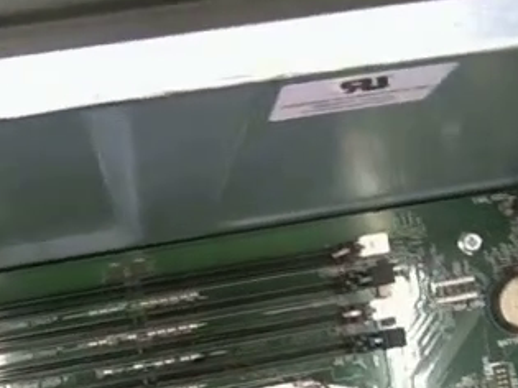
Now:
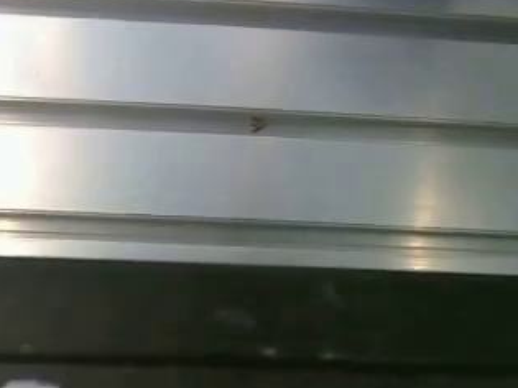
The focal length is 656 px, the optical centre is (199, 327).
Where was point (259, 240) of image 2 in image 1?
hidden
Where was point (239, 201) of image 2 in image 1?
hidden
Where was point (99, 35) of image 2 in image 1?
out of view
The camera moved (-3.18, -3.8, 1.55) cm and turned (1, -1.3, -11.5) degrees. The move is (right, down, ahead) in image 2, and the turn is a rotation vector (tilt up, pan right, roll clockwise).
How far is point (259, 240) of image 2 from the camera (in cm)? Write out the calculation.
In image 1: hidden, so can't triangulate
Depth by eye ≈ 24.2 cm
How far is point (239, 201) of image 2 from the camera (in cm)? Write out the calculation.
In image 1: hidden, so can't triangulate
Depth by eye ≈ 23.8 cm
